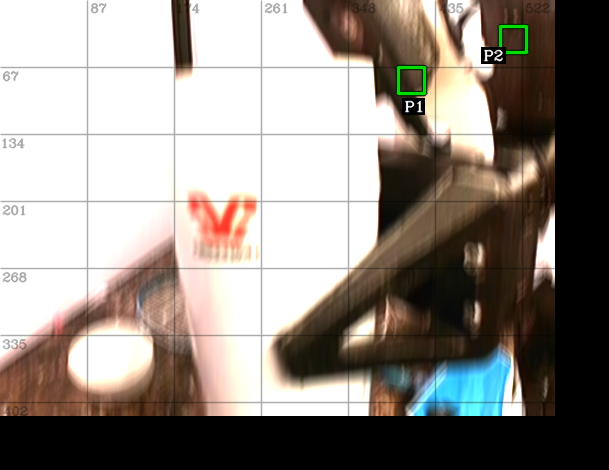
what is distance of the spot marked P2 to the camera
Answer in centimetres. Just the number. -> 15.7
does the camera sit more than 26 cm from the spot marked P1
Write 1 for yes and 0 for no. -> 0
